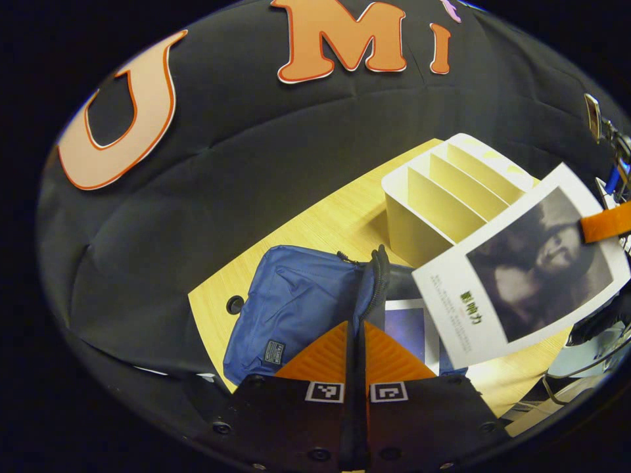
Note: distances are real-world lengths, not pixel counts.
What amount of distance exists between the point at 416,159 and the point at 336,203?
281mm

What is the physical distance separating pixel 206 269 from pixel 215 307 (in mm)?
117

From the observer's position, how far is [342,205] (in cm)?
58.1

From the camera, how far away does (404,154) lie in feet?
2.21

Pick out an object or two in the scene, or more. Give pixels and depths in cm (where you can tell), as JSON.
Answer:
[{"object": "bluish cover", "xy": [412, 332]}, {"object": "wooden table", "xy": [330, 223], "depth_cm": 55.0}, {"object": "white bookshelf", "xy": [448, 197], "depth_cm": 30.8}, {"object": "blue schoolbag", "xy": [294, 302], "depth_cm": 33.0}, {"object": "black cloth wall", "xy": [257, 144], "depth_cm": 36.7}]

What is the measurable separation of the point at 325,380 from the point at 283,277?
28.3 centimetres

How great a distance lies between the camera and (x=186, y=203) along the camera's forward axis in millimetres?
362

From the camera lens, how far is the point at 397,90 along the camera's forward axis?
0.42 metres

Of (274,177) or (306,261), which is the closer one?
(306,261)

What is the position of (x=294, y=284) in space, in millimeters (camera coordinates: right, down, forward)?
(-38, 90, 345)

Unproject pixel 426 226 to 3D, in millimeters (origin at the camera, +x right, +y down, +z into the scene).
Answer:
(171, -17, 291)

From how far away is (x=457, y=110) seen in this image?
24.33 inches

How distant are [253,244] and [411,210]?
0.42 m

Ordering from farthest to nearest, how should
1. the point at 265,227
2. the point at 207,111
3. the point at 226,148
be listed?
the point at 265,227, the point at 226,148, the point at 207,111

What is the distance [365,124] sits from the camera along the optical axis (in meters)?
0.47

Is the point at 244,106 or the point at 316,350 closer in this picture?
the point at 316,350

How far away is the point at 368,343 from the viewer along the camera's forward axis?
0.347 ft

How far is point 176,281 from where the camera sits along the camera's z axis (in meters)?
0.46
